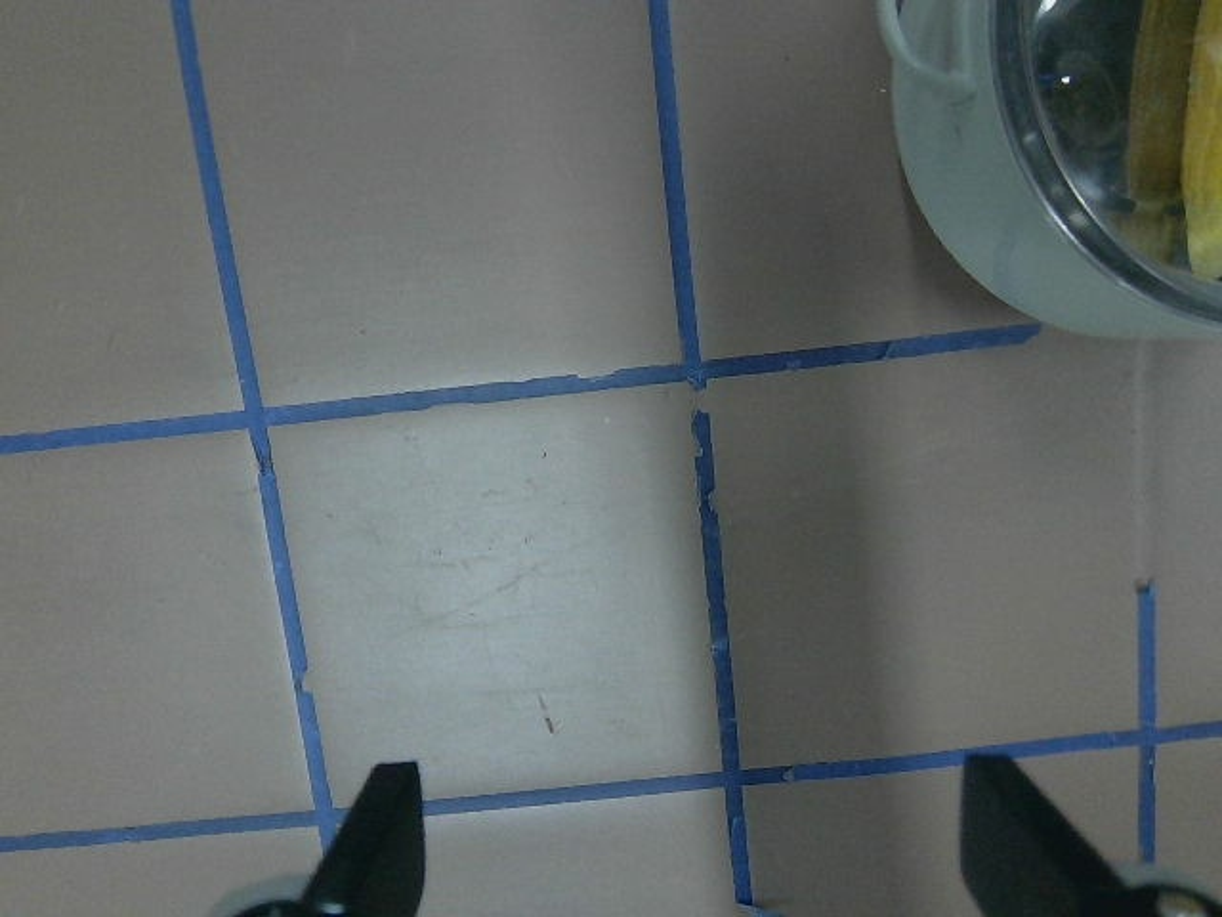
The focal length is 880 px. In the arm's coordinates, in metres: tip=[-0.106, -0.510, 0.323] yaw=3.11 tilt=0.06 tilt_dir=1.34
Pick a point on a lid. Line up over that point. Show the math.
Lid: at (1110, 85)
Where the gripper would land: (646, 467)
Gap right in the image ≈ 0.212 m
Gap up in the image ≈ 0.184 m
Image right, in the arm's axes = (cos(yaw), sin(yaw)) = (cos(3.11), sin(3.11)) = (-1.000, 0.032)
Image up, in the arm's axes = (-sin(yaw), cos(yaw)) = (-0.032, -1.000)
Move = gap right · image right + gap up · image up = 0.212 · (-1.000, 0.032) + 0.184 · (-0.032, -1.000) = (-0.218, -0.177) m
Target = tip + move = (-0.106, -0.510) + (-0.218, -0.177) = (-0.324, -0.687) m
Length of the move = √((-0.218)² + (-0.177)²) = 0.281 m
Lined up to begin with (within 0.02 m)? 0.281 ≥ 0.02, so no
